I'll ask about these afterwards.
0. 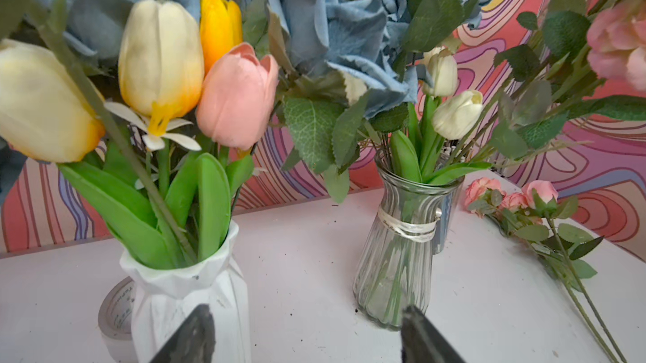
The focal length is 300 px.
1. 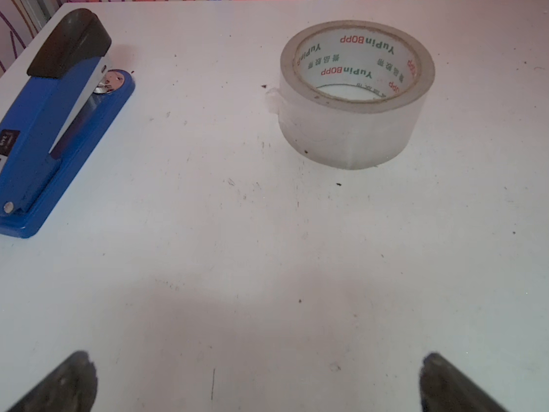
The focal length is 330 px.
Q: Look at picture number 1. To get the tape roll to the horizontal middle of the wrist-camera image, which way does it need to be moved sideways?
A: left
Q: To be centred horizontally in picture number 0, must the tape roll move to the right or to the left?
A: right
